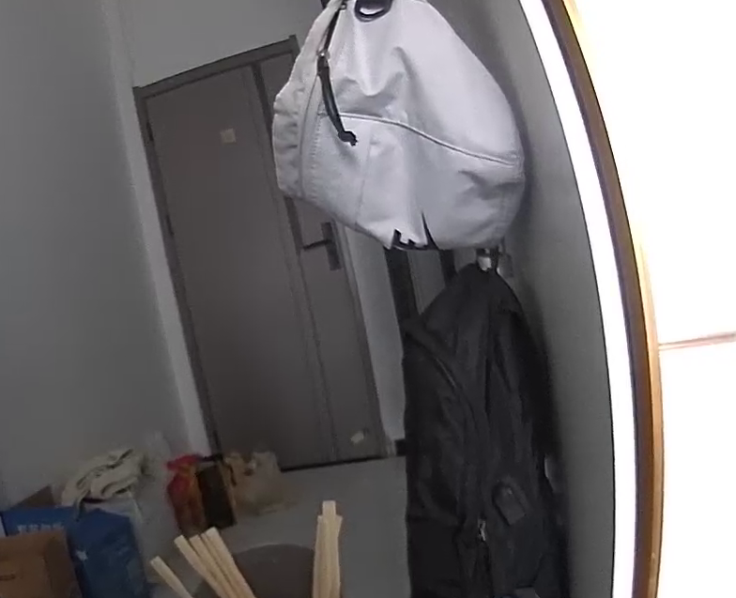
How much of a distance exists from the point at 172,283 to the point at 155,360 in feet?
1.239

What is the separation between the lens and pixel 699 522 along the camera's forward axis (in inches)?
13.27

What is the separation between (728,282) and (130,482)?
1483mm

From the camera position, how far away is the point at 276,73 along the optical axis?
2489mm

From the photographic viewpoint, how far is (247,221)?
8.318 ft

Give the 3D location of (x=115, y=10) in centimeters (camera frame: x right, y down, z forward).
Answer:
(-118.5, -156.4, 253.9)

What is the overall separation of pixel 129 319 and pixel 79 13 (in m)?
1.518

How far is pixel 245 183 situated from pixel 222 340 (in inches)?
28.43

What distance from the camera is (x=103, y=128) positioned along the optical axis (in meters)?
2.309

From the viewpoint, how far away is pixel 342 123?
0.481 m

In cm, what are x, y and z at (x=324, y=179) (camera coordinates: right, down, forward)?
(-3.6, -10.6, 50.9)

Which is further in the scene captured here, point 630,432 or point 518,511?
point 518,511

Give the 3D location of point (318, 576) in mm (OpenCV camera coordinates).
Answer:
(-25, 159, 305)

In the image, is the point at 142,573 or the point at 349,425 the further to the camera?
the point at 349,425

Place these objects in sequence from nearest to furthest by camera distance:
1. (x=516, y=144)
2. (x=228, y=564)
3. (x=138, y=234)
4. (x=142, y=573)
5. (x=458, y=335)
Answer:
(x=228, y=564) → (x=516, y=144) → (x=458, y=335) → (x=142, y=573) → (x=138, y=234)

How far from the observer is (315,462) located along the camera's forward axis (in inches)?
100.44

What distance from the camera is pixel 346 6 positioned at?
46.3 centimetres

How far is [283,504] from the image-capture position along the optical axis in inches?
80.09

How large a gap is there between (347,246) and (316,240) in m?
0.137

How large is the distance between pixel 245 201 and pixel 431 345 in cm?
211.8

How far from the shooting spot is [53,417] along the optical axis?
157.5 centimetres

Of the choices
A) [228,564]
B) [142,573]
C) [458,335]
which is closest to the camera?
[228,564]

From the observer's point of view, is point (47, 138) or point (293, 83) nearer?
point (293, 83)
